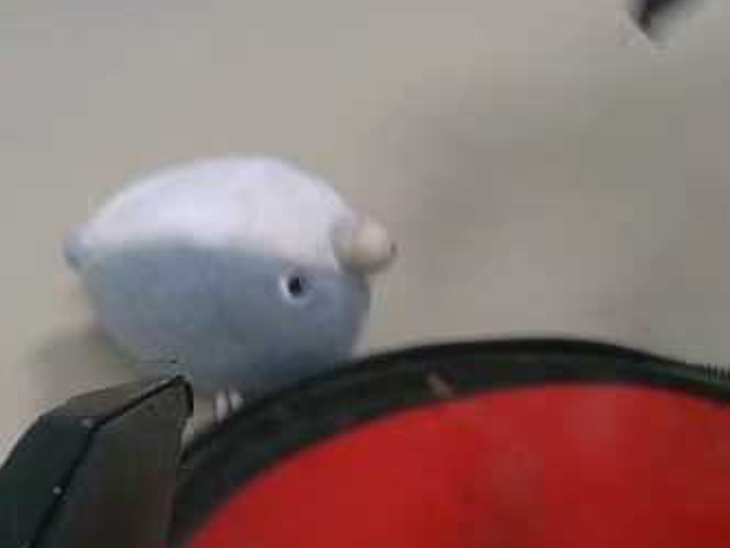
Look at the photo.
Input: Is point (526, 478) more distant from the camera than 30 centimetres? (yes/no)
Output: no
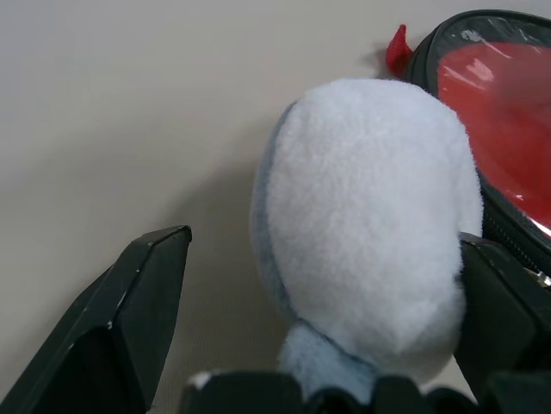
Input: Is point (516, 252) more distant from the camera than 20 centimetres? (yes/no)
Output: no
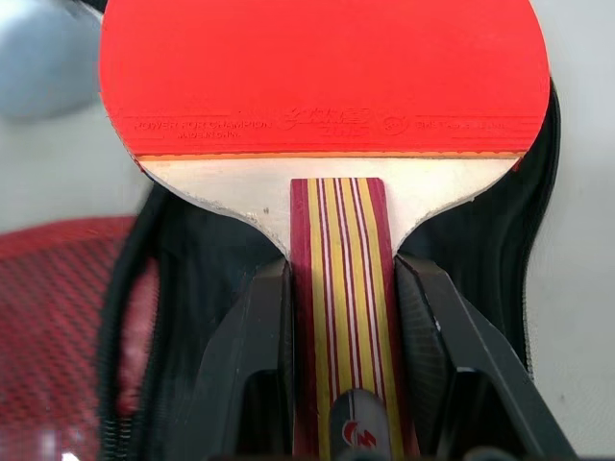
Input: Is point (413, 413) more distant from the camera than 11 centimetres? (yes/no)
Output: no
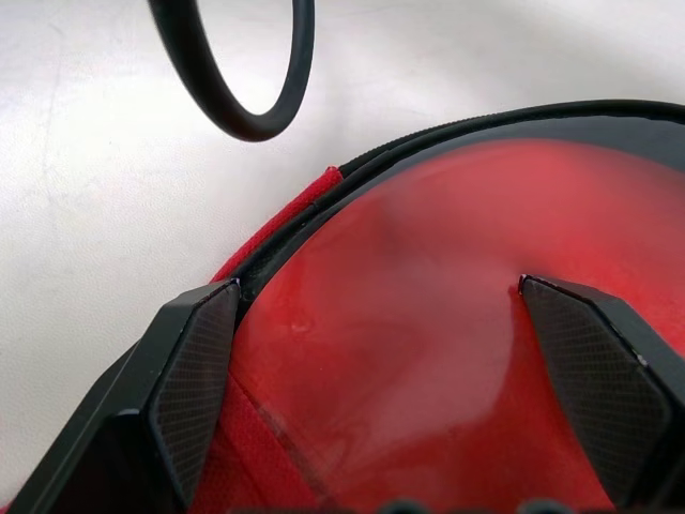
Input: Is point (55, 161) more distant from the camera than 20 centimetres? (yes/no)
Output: no
